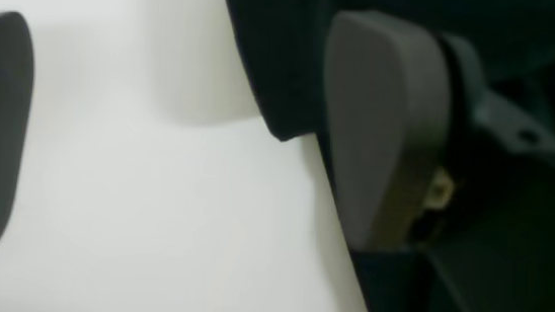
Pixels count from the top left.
The distance from the camera to the spot at pixel column 546, row 267 is 7 centimeters.
Seen from the camera, the spot at pixel column 188, row 136 lies at a depth of 20 centimeters.
Checking the spot at pixel column 308, row 301 against the spot at pixel column 229, row 102, the one with less depth is the spot at pixel column 229, row 102.
The scene depth at the spot at pixel column 148, row 229 is 22 centimeters.
In the real scene, the spot at pixel column 148, row 229 and the spot at pixel column 152, row 189 are separated by 2 centimeters, point to point.
The range from the camera to the spot at pixel column 157, row 178 is 21 centimeters.
